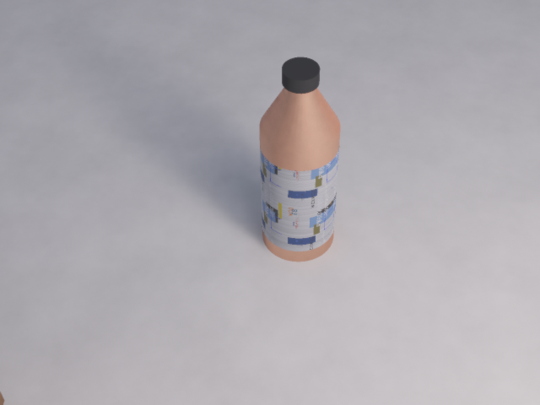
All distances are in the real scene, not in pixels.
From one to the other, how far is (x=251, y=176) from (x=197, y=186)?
0.055 m

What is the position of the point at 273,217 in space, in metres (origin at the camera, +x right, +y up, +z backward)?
(0.003, -0.013, -0.751)

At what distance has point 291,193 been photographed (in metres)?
0.718

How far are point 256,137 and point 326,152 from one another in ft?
0.718

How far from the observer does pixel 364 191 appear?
0.843m

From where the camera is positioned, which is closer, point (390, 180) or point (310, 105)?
point (310, 105)

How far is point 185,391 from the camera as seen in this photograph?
691 millimetres

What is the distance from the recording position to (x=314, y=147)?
2.242 feet

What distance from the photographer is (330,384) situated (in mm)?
694

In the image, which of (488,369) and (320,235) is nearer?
(488,369)

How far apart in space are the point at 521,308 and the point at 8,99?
0.588m

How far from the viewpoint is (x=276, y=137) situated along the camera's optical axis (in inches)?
27.01

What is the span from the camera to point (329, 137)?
0.689m

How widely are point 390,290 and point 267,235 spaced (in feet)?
0.398

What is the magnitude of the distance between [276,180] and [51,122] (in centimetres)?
32.5

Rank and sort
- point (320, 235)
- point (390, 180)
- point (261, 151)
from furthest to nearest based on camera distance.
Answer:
point (390, 180), point (320, 235), point (261, 151)

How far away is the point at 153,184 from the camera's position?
2.803ft

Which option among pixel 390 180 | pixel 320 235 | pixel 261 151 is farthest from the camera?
pixel 390 180

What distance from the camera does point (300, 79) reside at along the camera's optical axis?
65.4 cm

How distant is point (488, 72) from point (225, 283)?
16.51 inches

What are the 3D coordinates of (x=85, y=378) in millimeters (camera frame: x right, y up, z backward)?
(-152, -145, -701)

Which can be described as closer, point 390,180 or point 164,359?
point 164,359

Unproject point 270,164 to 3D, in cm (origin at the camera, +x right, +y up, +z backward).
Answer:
(0.0, 3.1, -70.8)
